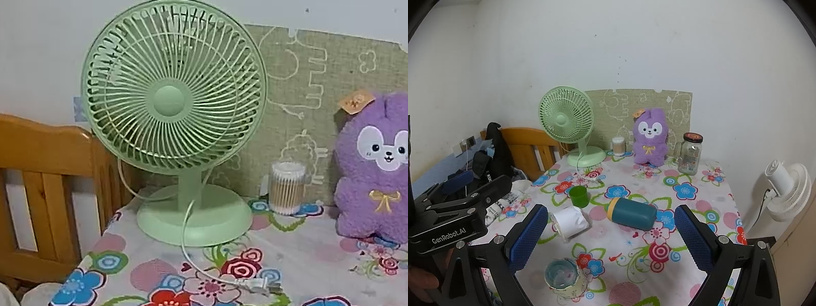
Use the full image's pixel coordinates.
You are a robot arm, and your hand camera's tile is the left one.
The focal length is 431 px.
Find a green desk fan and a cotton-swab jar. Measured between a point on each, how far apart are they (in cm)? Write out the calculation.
Green desk fan: at (178, 117), depth ≈ 46.4 cm
Cotton-swab jar: at (287, 187), depth ≈ 67.3 cm
Gap across the image ≈ 15.1 cm
Depth gap = 67.3 − 46.4 = 20.9 cm
Straight-line distance = √(gap across the image² + depth gap²) = √(15.1² + 20.9²) = 25.8 cm
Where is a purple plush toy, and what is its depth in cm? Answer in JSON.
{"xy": [380, 169], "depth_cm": 59.7}
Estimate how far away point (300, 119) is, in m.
0.678
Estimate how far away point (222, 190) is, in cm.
69.6
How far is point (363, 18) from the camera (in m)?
0.602
